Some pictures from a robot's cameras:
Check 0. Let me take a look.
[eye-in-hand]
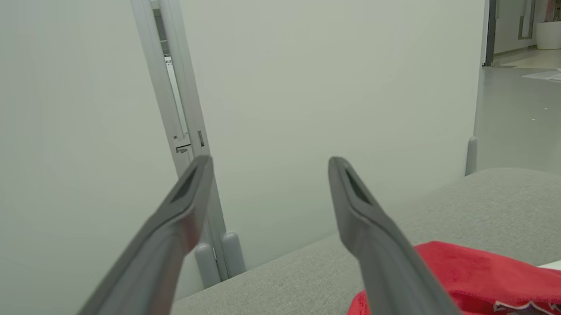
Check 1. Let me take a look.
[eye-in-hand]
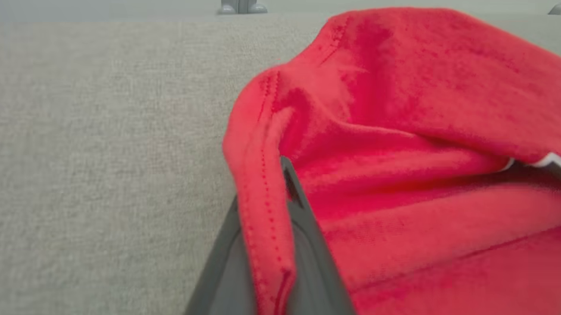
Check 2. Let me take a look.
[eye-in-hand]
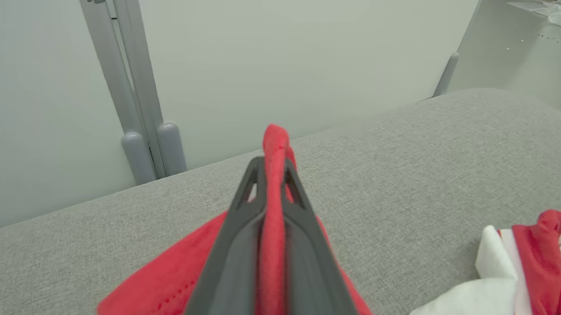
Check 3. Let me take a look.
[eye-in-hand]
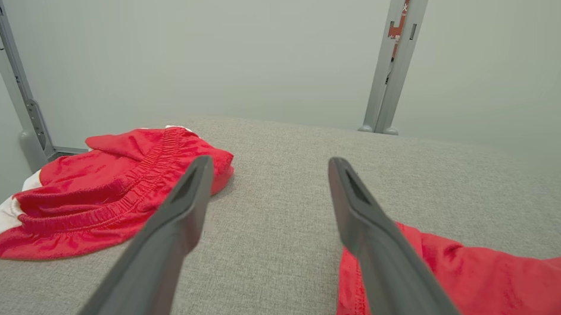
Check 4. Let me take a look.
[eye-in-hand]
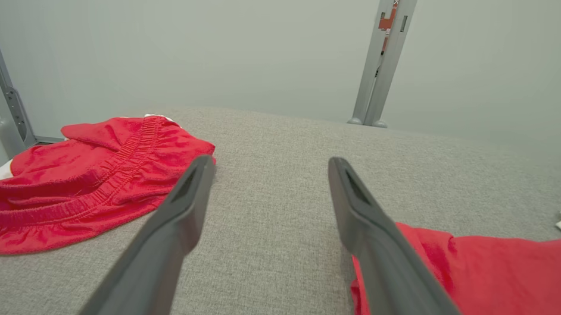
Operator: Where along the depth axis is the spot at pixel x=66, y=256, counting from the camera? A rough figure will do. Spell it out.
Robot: Eight inches
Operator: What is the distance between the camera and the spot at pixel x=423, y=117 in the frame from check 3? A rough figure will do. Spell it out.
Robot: Thirty inches
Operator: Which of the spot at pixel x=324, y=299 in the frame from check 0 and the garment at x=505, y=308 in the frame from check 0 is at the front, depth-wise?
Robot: The garment at x=505, y=308 in the frame from check 0
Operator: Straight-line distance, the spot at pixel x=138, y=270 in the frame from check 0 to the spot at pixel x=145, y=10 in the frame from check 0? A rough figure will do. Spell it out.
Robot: Twenty-two inches
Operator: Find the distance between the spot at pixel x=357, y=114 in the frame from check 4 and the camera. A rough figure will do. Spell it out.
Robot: Thirty inches
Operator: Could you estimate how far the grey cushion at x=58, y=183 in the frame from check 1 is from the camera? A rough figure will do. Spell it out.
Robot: Five inches
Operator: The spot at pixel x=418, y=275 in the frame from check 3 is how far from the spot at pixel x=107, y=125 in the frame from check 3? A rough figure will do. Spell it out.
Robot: Thirty-seven inches
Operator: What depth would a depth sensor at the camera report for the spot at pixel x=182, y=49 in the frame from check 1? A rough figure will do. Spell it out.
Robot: Nine inches
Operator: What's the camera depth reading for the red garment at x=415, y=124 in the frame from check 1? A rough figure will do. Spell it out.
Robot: Six inches
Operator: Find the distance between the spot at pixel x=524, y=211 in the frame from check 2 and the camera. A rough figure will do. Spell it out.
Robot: Eleven inches
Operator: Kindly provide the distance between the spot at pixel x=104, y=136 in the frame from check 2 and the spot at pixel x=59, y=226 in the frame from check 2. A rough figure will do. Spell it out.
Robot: Twelve inches
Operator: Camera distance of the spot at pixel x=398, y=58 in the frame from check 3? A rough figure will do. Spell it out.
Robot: Twenty-seven inches
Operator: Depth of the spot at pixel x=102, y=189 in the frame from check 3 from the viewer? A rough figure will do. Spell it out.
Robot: Ten inches
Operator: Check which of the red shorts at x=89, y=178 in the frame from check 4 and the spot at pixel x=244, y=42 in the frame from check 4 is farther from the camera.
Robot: The spot at pixel x=244, y=42 in the frame from check 4
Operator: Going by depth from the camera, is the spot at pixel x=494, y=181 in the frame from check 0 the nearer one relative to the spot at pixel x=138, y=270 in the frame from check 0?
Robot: No
